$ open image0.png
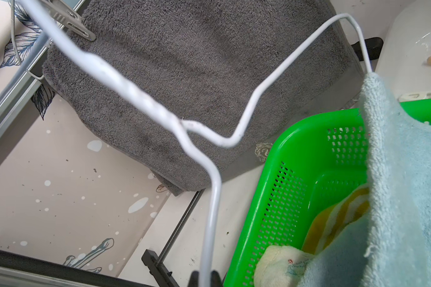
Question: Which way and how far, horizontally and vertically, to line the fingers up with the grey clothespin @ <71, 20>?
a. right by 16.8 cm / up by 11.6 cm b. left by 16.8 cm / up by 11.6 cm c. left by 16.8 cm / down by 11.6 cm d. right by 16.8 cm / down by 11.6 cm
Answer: b

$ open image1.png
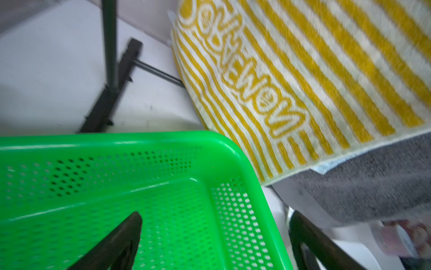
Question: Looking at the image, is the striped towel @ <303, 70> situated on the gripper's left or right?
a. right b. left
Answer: a

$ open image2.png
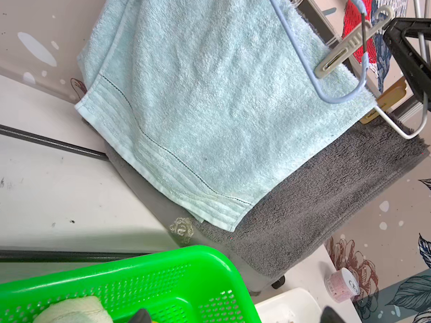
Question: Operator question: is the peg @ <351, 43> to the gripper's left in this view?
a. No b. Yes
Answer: a

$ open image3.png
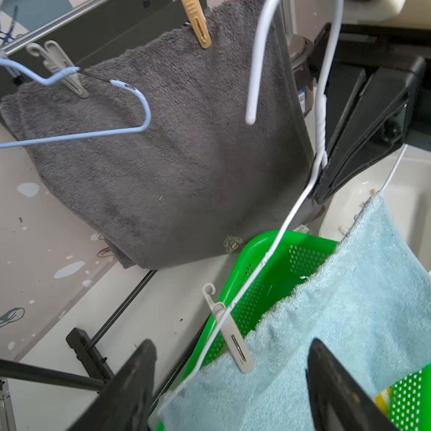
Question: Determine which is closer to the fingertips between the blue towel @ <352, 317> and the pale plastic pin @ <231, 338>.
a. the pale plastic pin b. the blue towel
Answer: a

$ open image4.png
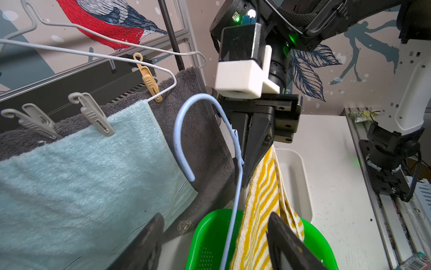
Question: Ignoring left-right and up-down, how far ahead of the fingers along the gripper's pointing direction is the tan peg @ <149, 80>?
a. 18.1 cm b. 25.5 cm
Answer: a

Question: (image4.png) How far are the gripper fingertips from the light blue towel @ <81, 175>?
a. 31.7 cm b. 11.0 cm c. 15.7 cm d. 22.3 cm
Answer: d

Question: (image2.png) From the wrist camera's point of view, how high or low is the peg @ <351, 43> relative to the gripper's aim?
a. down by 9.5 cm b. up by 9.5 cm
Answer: b

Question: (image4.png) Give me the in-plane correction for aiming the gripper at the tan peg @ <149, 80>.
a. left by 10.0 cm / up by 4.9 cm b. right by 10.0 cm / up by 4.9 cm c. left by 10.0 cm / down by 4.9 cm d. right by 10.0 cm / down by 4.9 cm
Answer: a

